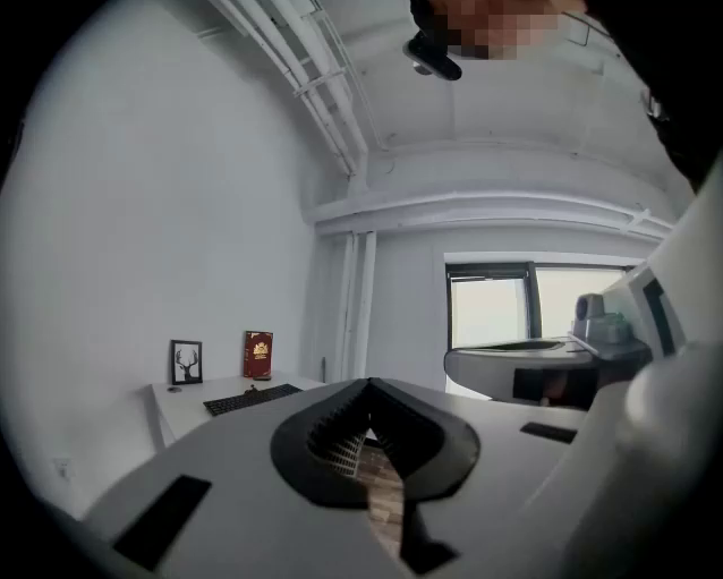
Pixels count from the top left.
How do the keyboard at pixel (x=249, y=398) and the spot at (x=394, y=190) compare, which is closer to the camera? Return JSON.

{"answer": "keyboard at pixel (x=249, y=398)"}

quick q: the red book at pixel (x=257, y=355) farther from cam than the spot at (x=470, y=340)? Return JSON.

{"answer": false}

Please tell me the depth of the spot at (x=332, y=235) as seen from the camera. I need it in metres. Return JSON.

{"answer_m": 1.6}

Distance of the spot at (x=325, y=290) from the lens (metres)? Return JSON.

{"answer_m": 1.7}

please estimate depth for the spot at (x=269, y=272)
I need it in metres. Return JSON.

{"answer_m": 1.1}

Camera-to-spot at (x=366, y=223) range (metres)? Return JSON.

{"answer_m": 1.4}

